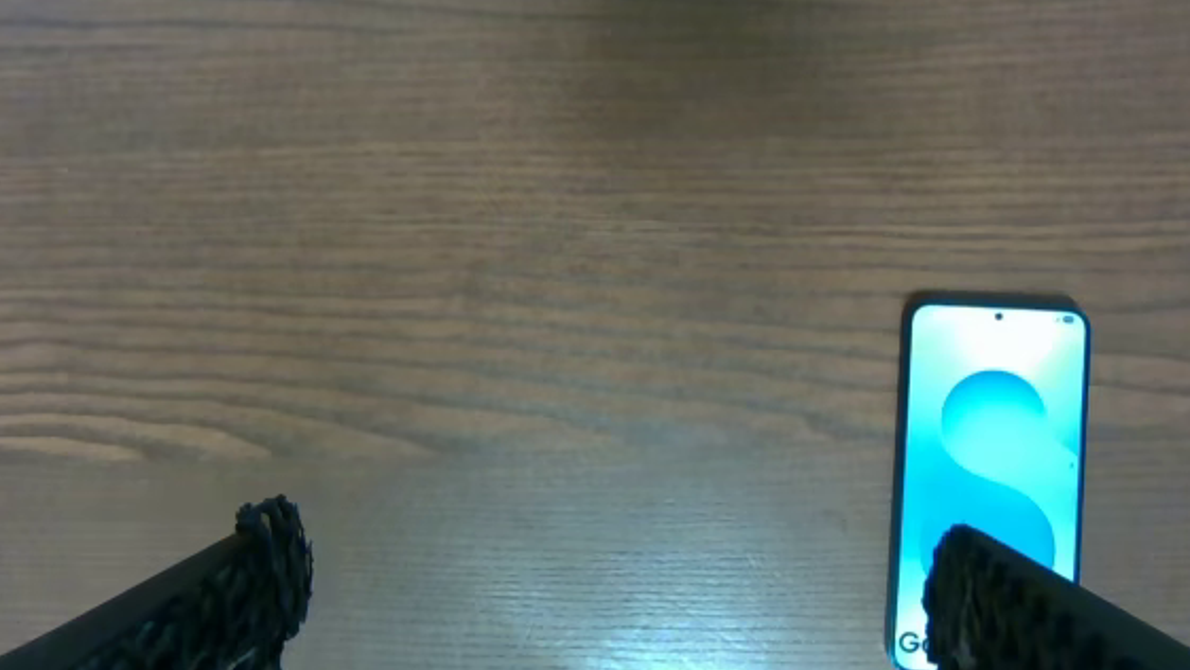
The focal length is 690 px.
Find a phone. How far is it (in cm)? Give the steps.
Position in the image: (989, 454)
Endpoints: (896, 479), (1080, 489)
Apparent span = √((1080 - 896)² + (489 - 479)²) = 184 px
True span ≈ 7.5 cm
Distance from the camera = focal length · true span / apparent span = 690 · 7.5 / 184 = 28.1 cm
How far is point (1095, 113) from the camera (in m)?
0.30
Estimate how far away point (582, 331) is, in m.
0.31
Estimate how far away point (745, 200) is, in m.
0.31
